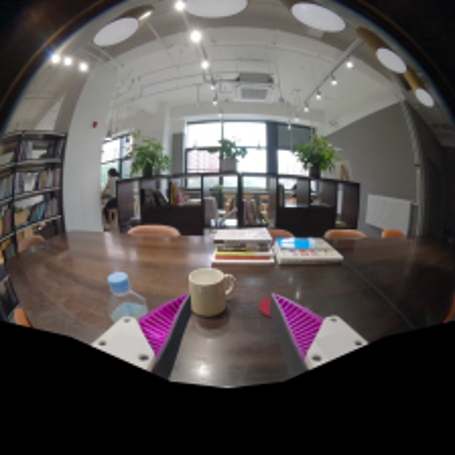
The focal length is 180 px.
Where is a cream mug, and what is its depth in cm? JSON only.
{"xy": [208, 291], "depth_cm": 35.5}
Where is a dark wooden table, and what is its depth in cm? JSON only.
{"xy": [82, 265], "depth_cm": 55.2}
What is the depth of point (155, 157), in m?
1.85
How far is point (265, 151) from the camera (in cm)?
586.7
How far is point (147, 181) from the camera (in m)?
1.99
